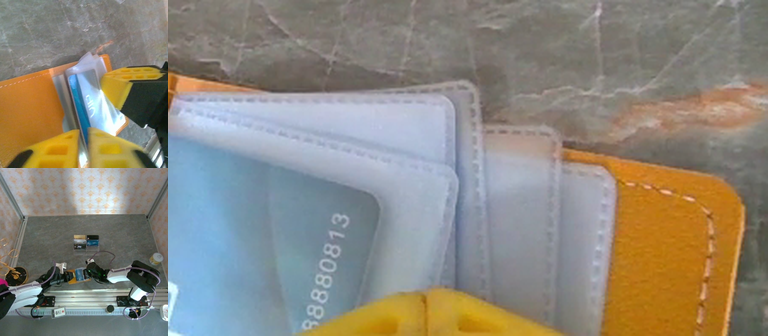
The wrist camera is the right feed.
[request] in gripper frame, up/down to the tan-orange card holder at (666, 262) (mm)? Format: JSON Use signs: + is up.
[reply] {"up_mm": 12}
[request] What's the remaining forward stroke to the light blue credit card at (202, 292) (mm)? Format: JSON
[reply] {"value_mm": 6}
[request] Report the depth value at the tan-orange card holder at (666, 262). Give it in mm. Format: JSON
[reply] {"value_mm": 87}
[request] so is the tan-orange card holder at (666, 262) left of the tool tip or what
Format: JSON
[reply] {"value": false}
